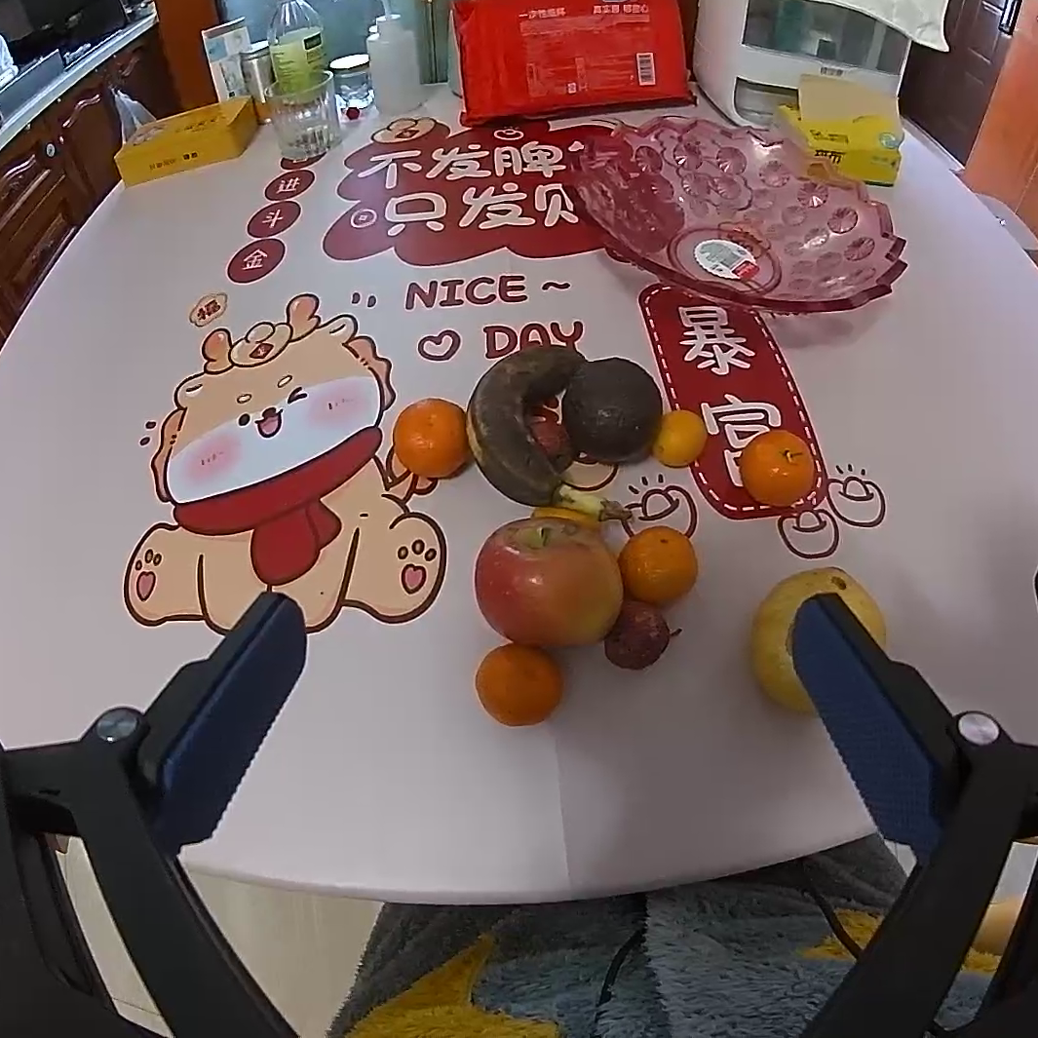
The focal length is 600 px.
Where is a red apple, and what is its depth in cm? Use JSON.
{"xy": [548, 581], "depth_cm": 24.7}
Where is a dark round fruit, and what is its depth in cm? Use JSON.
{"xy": [613, 410], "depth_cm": 31.8}
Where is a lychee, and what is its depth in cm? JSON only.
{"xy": [635, 636], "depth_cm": 26.7}
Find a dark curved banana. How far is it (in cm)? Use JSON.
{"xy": [519, 425], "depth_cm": 32.0}
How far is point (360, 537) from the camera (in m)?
0.33
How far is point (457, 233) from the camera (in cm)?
49.7
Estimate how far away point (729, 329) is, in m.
0.43
